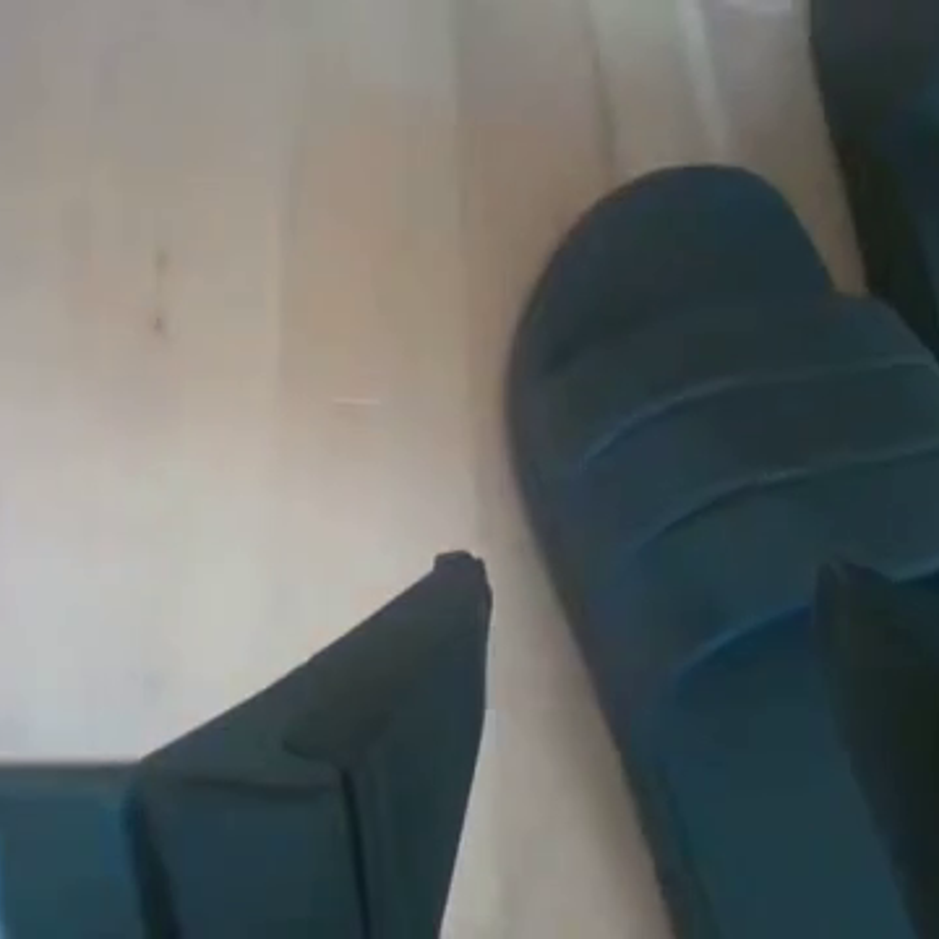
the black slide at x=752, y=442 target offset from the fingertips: Right 2.9 cm; up 0.0 cm; forward 6.8 cm
